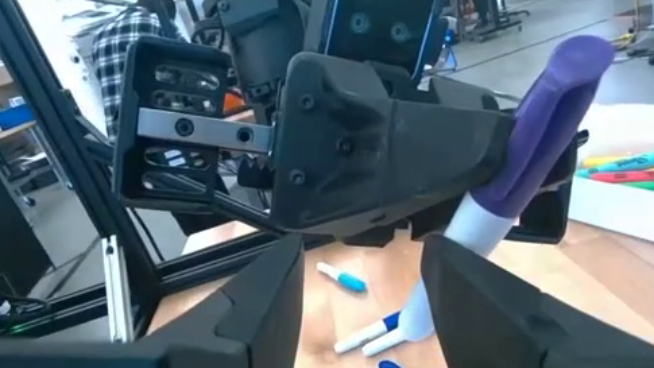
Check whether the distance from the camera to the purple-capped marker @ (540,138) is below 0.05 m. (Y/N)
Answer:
N.
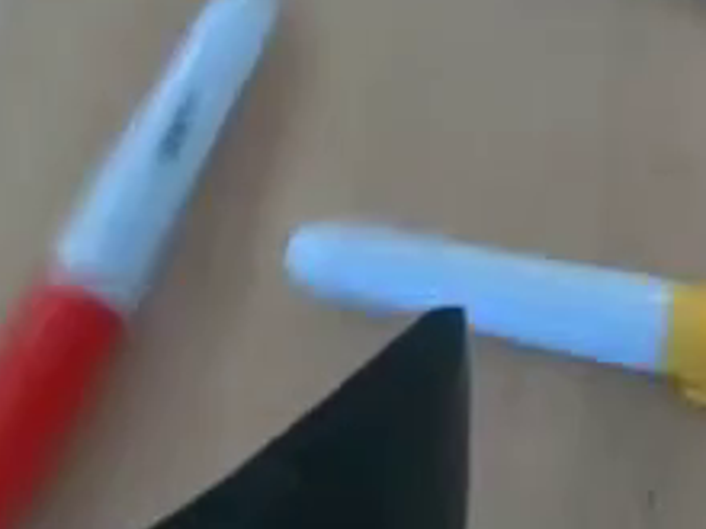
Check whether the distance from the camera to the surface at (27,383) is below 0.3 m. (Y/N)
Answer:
Y.
